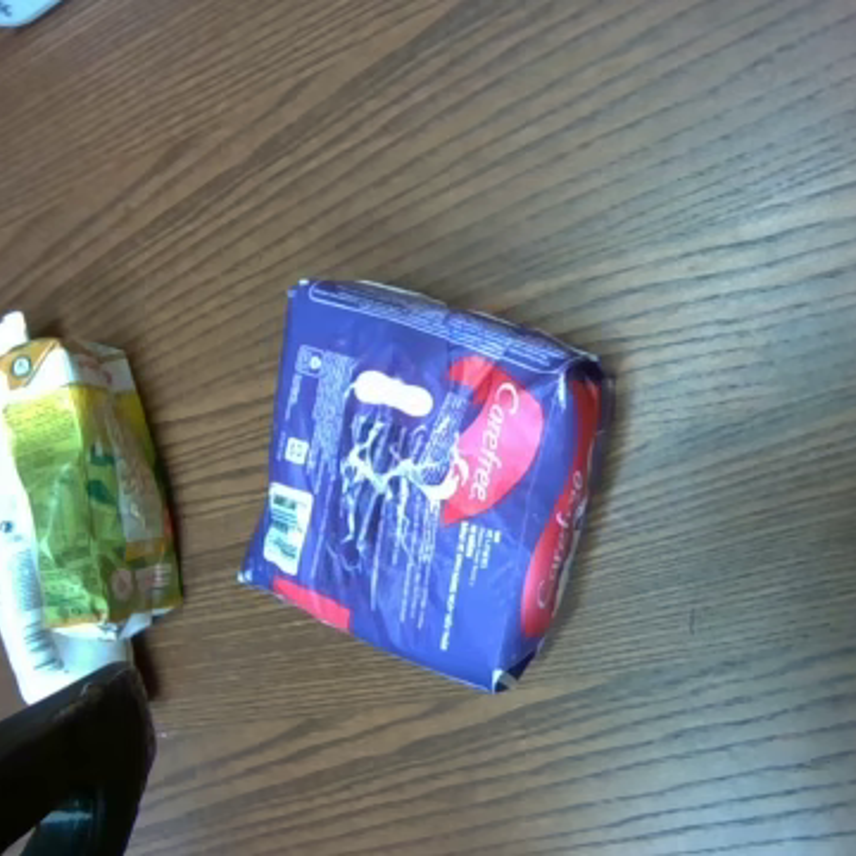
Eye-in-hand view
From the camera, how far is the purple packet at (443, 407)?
Approximately 10.4 in.
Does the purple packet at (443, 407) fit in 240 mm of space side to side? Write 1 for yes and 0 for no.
1
